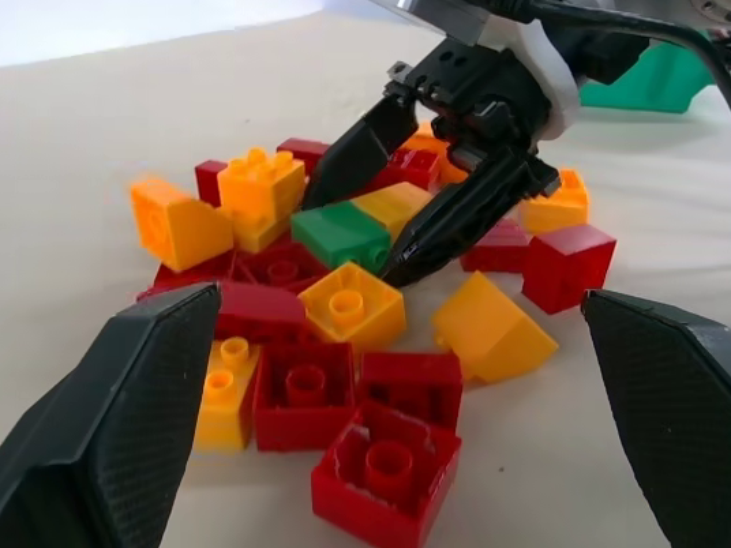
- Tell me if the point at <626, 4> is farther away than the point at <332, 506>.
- yes
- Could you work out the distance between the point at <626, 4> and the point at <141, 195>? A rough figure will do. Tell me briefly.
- Looks like 22cm.
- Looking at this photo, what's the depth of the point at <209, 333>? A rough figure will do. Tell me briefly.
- About 10cm.
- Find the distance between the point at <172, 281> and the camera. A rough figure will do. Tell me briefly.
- Looks like 23cm.
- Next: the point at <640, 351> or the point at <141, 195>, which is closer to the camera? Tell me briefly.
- Looks like the point at <640, 351>.
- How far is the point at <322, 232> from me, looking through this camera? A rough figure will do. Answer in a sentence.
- The camera is 23cm from the point at <322, 232>.
